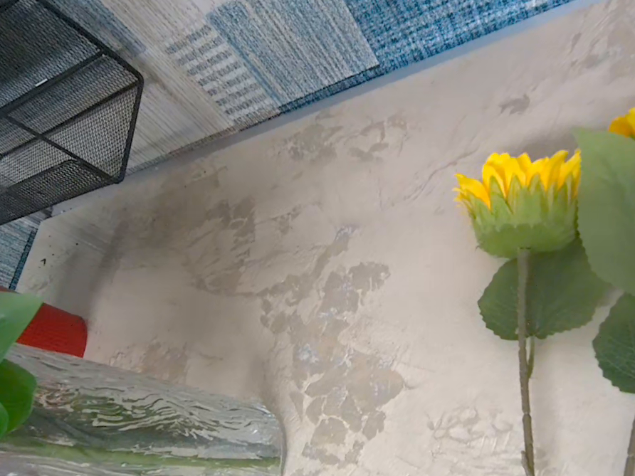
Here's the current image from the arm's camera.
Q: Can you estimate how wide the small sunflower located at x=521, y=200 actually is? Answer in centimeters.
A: 6.0
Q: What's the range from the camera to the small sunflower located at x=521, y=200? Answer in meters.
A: 0.266
